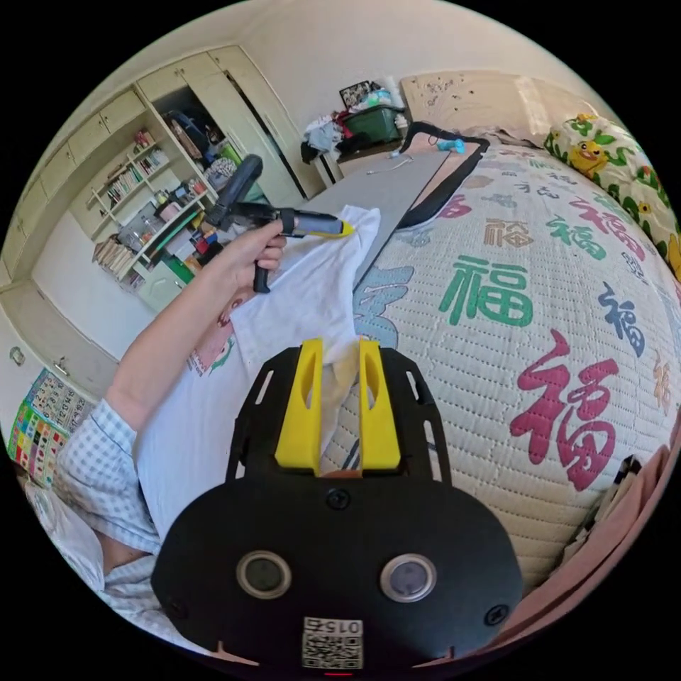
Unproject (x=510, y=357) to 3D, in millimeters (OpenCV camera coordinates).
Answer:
(128, 9, 119)

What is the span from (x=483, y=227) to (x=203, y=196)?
2173mm

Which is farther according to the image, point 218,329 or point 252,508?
point 218,329

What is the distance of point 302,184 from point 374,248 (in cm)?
232.5

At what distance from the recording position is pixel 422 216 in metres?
0.263

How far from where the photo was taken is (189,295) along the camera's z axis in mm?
213

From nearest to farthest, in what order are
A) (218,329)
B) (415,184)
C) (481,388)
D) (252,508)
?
(252,508) → (481,388) → (218,329) → (415,184)

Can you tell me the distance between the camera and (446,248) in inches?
8.15

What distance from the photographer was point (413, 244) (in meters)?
0.235

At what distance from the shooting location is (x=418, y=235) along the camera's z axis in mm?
243

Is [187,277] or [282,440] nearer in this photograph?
[282,440]

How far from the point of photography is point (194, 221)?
4.881 feet

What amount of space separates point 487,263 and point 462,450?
18.9cm

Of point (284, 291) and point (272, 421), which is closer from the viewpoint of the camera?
point (272, 421)

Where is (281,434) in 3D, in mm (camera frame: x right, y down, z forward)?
(-21, 32, 66)

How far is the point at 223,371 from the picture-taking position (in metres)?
0.230

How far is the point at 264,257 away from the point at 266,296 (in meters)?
0.059

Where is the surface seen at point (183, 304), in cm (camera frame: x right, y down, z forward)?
(-20.6, -5.3, 21.0)

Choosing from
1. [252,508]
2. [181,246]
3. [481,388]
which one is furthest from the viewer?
[181,246]

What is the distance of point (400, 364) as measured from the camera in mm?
95

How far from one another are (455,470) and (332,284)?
218 mm

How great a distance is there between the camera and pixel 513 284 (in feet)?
0.478

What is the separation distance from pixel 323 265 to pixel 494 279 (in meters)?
0.213
